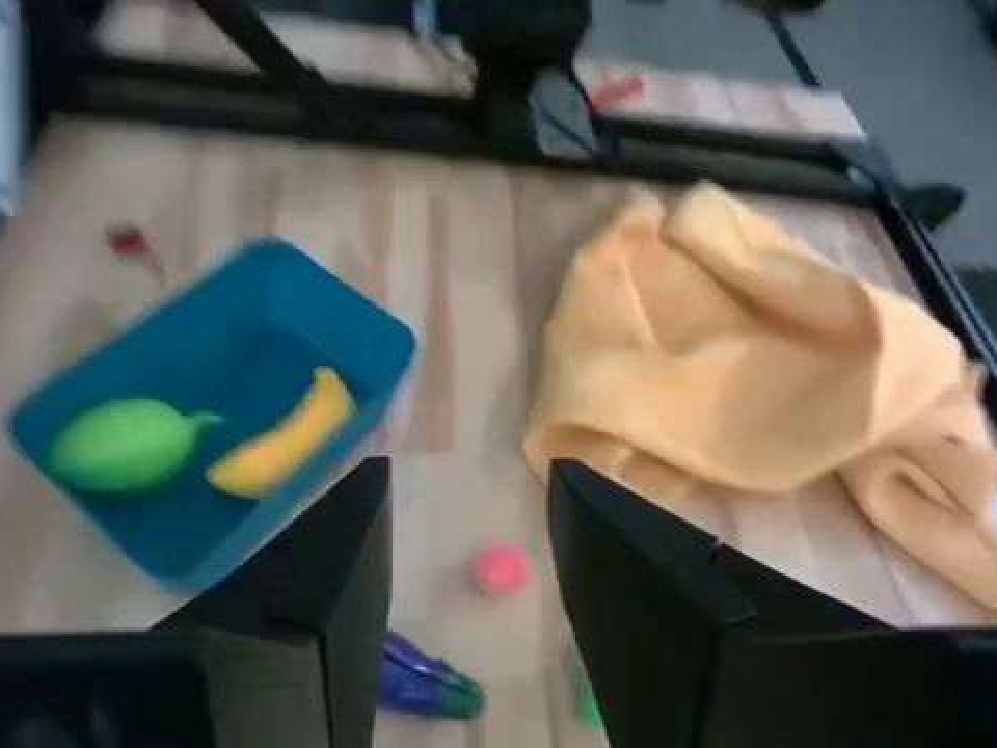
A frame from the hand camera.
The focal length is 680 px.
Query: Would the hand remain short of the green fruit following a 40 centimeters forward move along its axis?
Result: No
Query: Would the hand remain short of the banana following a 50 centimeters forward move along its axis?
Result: No
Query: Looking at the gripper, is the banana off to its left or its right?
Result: left
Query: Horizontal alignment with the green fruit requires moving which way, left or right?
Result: left
